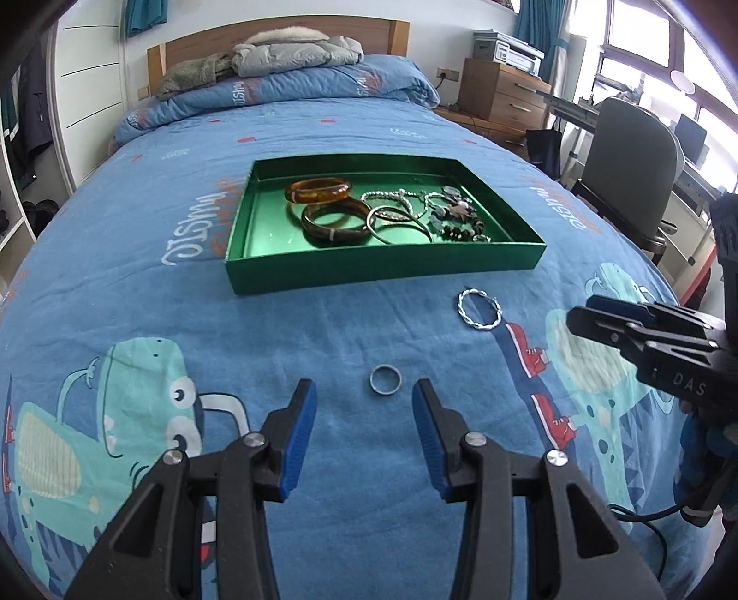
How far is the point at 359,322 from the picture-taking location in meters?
0.206

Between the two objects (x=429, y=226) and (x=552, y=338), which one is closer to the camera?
(x=552, y=338)

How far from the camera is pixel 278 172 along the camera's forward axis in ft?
1.114

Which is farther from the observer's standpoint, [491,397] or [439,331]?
[439,331]

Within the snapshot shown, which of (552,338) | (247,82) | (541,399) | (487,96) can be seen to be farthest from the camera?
(487,96)

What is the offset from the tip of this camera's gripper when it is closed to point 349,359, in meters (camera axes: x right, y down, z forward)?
(-0.010, -0.002, 0.057)

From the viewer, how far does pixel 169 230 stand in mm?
268

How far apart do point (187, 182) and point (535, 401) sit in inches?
20.84

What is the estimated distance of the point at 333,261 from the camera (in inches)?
8.22

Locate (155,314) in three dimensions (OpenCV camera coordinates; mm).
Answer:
(-180, 3, 194)

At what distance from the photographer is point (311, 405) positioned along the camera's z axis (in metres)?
0.107

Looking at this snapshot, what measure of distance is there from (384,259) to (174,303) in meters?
0.182

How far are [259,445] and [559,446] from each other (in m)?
0.197

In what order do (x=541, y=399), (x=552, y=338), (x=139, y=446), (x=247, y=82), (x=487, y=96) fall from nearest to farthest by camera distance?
1. (x=139, y=446)
2. (x=541, y=399)
3. (x=552, y=338)
4. (x=247, y=82)
5. (x=487, y=96)

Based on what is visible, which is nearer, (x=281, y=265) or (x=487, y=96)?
(x=281, y=265)

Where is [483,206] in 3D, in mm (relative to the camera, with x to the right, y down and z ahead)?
(157, -139, 336)

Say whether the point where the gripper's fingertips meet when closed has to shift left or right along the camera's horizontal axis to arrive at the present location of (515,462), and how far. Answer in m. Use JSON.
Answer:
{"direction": "right", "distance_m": 0.046}

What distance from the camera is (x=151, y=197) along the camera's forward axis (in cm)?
33.1

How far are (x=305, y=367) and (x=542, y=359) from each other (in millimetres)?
187

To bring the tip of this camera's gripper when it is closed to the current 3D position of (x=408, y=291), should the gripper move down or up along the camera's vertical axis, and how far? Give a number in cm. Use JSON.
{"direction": "up", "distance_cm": 5.0}

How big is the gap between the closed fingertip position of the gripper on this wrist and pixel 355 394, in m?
0.047

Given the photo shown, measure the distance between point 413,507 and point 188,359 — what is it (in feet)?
0.588

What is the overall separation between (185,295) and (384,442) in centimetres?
19.7

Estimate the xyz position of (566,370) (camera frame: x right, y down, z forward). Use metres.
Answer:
(0.172, 0.051, 0.194)

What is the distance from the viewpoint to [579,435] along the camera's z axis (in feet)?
0.512

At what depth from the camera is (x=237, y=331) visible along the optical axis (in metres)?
0.194

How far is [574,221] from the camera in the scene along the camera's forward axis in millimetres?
372
